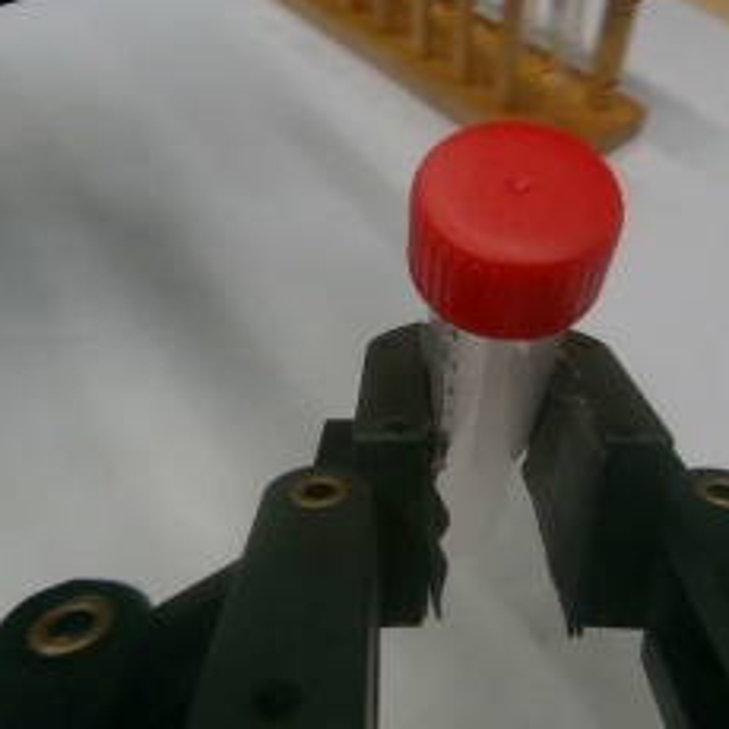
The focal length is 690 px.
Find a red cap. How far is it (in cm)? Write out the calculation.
Position in the image: (515, 194)
Endpoints: (516, 125), (516, 337)
Apparent size = 337 - 125 = 212 px
Actual size ≈ 2.1 cm
Depth = focal length * actual size / apparent size = 690 * 2.1 / 212 = 6.8 cm
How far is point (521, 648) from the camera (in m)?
0.20
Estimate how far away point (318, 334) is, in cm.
26.6
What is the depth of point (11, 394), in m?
0.25
